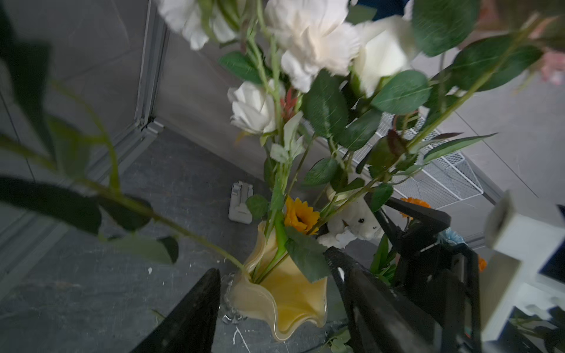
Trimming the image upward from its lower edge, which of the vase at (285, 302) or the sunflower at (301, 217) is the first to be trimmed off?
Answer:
The vase.
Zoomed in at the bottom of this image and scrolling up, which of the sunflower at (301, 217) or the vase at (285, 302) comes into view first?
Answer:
The vase.
